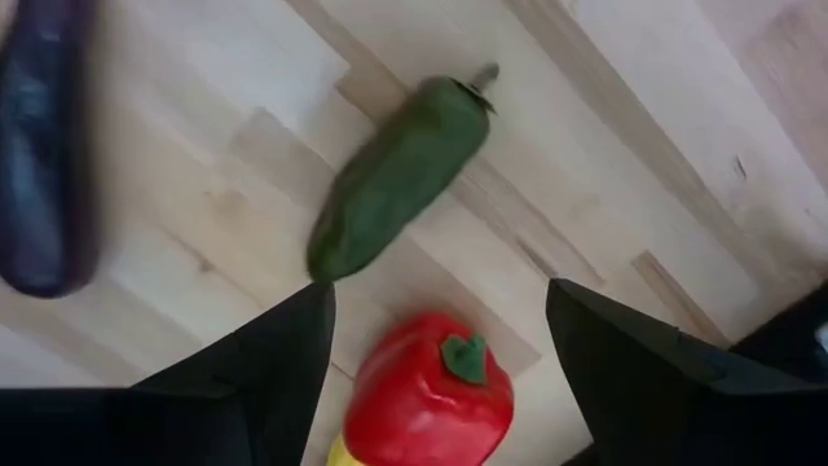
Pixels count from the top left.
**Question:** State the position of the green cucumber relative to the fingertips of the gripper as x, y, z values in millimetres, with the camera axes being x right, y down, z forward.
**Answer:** -19, -44, 81

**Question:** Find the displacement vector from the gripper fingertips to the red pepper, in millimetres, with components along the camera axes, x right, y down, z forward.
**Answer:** -4, 56, 79

